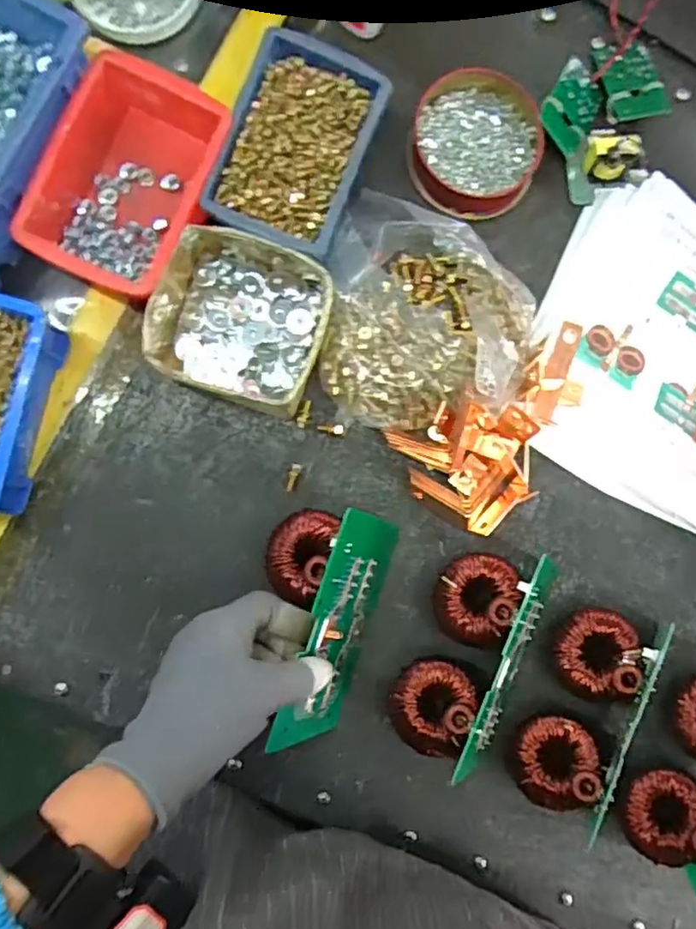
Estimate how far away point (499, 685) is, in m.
0.427
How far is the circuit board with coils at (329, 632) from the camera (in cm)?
45.6
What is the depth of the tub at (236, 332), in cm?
46.1
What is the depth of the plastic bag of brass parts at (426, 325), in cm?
47.5
